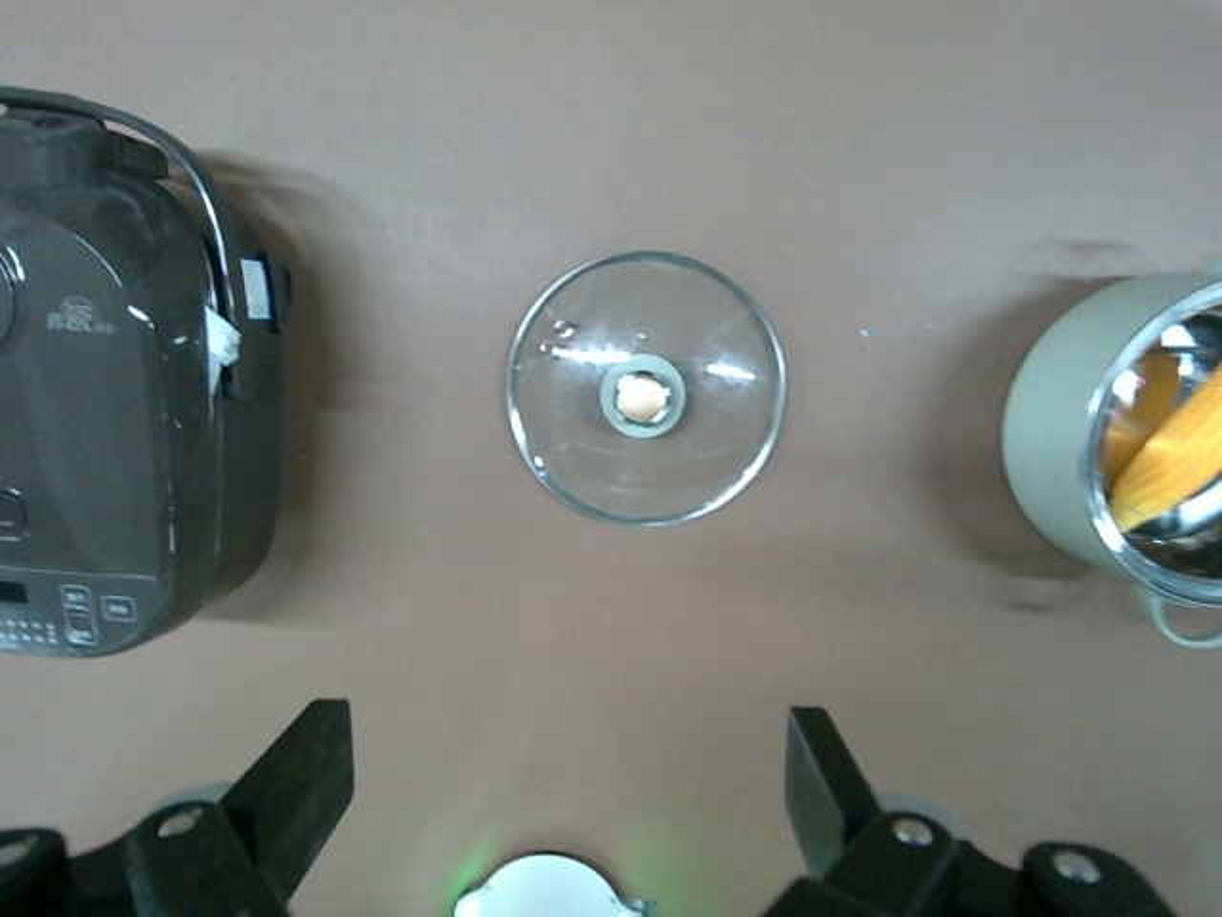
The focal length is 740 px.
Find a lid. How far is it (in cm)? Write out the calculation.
Pixel: (716, 430)
Edges: (506, 373), (783, 404)
Apparent span = √((783 - 506)² + (404 - 373)²) = 279 px
Real span ≈ 24.4 cm
Distance = focal length × real span / apparent span = 740 × 24.4 / 279 = 64.7 cm
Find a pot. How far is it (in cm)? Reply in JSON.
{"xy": [1060, 451], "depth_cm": 54.1}
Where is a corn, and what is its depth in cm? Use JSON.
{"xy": [1169, 457], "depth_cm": 57.7}
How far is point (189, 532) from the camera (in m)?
0.505
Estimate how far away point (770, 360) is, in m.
0.642
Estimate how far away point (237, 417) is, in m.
0.534
